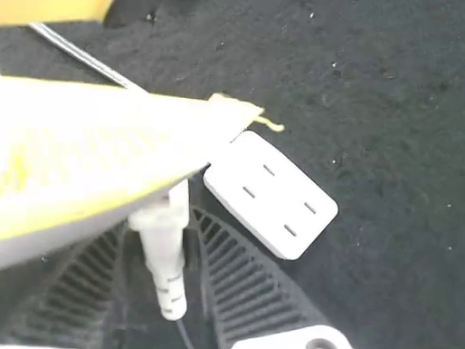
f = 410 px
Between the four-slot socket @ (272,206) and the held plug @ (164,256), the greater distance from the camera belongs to the four-slot socket.
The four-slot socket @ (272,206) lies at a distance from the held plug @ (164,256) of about 5.8 cm.
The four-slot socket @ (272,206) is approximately 3.1 cm in width.
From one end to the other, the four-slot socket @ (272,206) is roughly 4.6 cm.
